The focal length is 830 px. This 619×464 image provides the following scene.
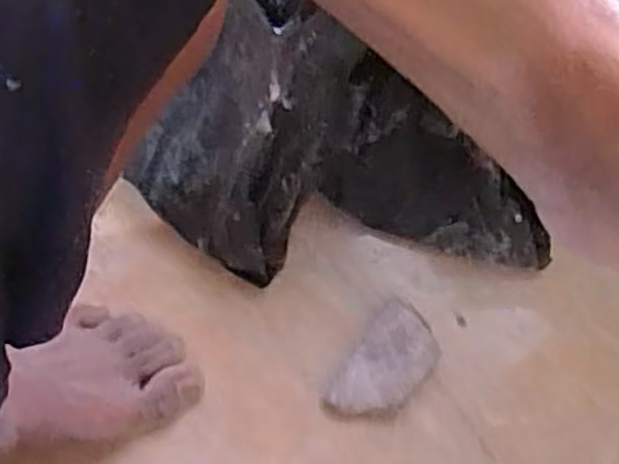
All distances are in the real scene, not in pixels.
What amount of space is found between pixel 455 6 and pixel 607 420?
0.448 meters

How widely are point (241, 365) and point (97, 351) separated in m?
0.099

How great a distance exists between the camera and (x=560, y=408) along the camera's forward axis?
56.2 cm

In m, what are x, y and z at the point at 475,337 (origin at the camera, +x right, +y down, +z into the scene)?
(0.117, 0.074, 0.584)

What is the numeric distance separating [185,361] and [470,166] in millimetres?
233

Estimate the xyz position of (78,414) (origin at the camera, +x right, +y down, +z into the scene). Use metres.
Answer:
(-0.150, 0.119, 0.534)

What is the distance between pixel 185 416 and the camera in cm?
56.2

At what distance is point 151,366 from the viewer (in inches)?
22.03

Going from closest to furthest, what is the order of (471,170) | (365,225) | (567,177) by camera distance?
(567,177) → (471,170) → (365,225)

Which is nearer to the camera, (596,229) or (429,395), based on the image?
(596,229)

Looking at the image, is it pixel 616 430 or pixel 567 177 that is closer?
pixel 567 177

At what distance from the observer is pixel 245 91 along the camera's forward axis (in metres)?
0.554

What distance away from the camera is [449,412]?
566 mm

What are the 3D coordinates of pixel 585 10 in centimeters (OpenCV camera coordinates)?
(5.7, -4.6, 17.2)

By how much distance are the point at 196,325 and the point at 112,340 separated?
0.200 ft

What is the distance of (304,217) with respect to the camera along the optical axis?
2.005ft

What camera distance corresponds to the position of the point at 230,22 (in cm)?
52.9

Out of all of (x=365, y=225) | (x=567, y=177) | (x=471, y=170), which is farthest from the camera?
(x=365, y=225)

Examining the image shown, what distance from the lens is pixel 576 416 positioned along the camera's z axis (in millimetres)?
560

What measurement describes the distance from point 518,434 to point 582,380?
5.8 centimetres

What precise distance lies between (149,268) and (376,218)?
6.68 inches

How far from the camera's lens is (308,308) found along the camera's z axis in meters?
0.596
